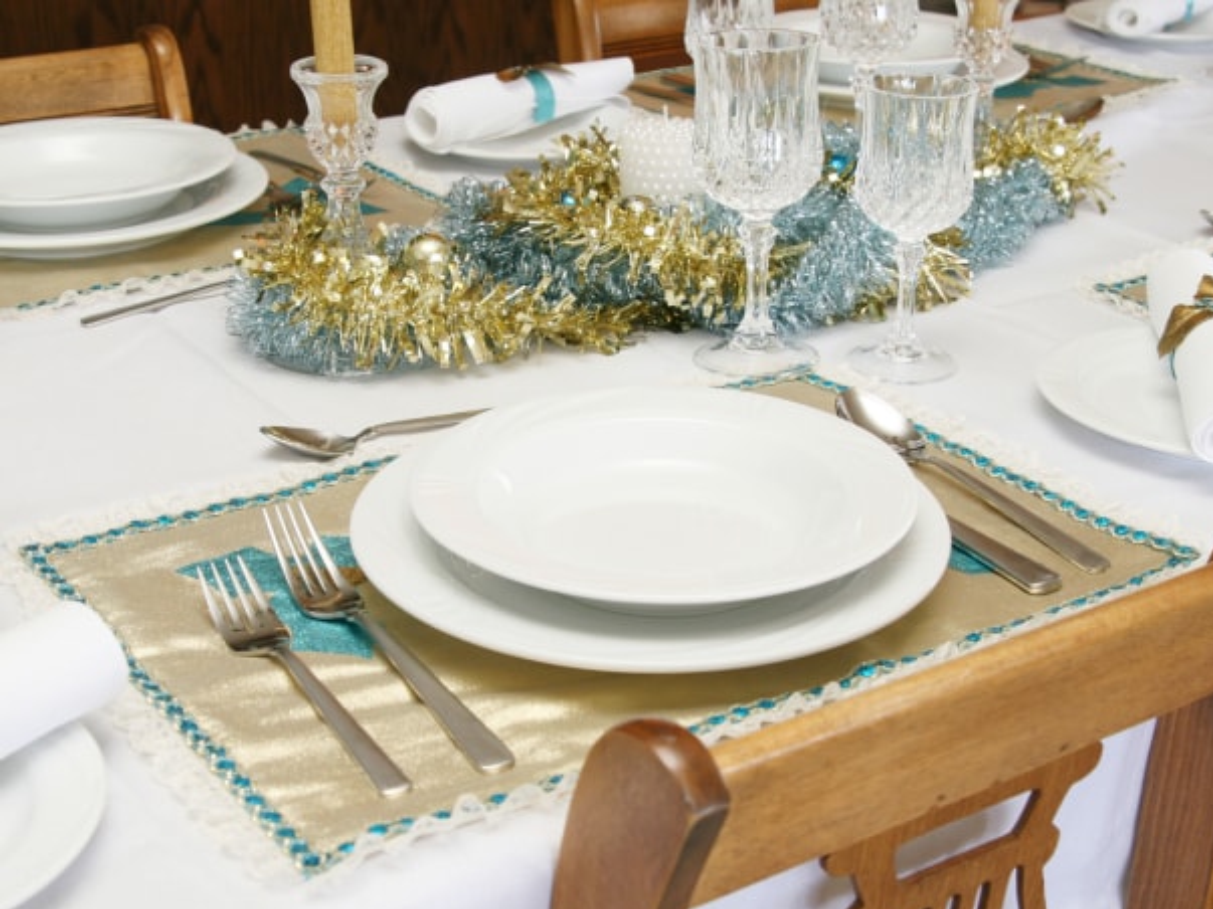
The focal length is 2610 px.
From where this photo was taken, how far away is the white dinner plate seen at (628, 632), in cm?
108.1 cm
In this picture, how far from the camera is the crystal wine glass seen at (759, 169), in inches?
52.8 in
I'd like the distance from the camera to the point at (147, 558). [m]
1.168 m
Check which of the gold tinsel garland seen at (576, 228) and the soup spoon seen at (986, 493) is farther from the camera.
the gold tinsel garland
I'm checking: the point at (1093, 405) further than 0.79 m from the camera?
yes
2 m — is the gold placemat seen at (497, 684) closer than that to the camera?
yes
